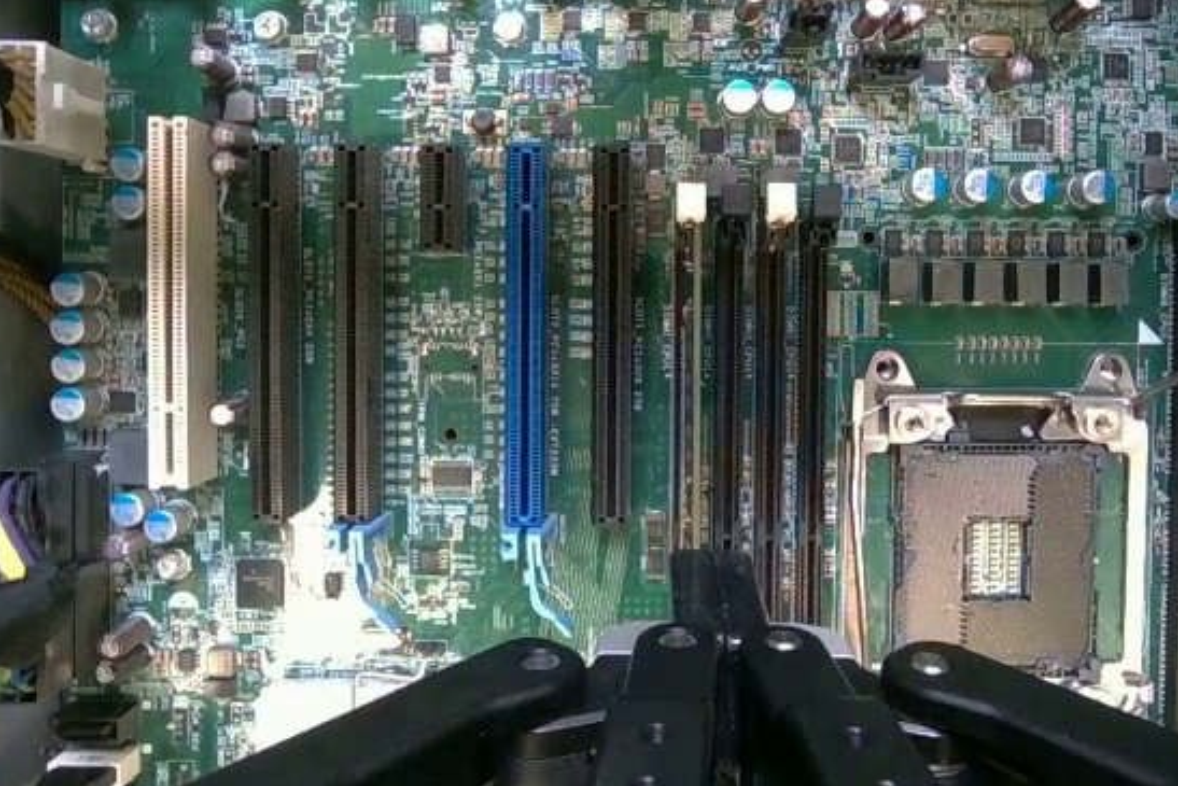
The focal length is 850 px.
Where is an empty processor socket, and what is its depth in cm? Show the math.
Position in the image: (996, 537)
Edges: (900, 547), (1093, 560)
Size in the image = √((1093 - 900)² + (560 - 547)²) = 193 px
Real size ≈ 4.9 cm
Depth = focal length · real size / size in the image = 850 · 4.9 / 193 = 21.6 cm
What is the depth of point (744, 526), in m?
0.207
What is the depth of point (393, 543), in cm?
20.9
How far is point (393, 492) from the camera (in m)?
0.209
